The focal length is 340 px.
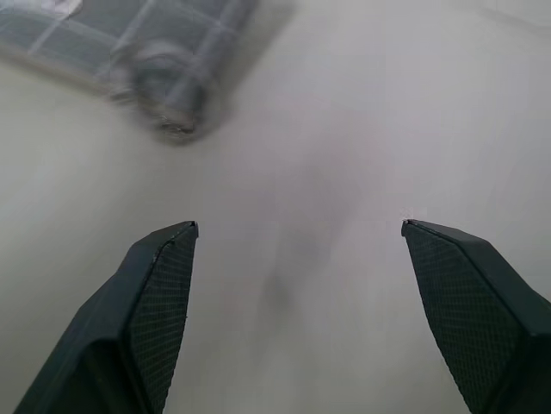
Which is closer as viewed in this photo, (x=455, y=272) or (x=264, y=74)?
(x=455, y=272)

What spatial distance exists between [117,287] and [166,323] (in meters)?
0.015

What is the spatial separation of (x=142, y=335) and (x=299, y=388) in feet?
0.259

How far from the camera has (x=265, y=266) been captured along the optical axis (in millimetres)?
142

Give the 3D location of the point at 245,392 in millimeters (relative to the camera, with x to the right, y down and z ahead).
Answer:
(-8, 62, 113)

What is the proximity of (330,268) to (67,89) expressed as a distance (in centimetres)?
16.1

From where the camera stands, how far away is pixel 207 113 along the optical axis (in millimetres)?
176

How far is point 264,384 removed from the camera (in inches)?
4.63

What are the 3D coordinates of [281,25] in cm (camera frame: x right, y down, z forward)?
(0.6, -11.4, 21.2)

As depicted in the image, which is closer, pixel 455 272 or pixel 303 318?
pixel 455 272

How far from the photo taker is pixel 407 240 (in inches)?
3.97

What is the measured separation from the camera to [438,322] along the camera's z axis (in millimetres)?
81

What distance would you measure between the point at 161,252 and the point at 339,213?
10.0cm

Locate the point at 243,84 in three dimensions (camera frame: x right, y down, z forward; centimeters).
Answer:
(-1.5, -6.8, 18.7)

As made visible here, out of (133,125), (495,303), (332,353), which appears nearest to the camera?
(495,303)

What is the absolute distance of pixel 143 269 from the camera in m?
0.066

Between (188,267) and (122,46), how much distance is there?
0.505 feet

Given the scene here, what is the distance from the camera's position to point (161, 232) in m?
0.085

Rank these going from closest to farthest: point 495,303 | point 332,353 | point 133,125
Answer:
point 495,303 < point 332,353 < point 133,125

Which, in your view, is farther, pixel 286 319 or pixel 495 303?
pixel 286 319

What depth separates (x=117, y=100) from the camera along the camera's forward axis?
174 millimetres

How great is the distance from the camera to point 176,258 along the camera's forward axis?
8.2 cm

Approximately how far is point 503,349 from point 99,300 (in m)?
0.072
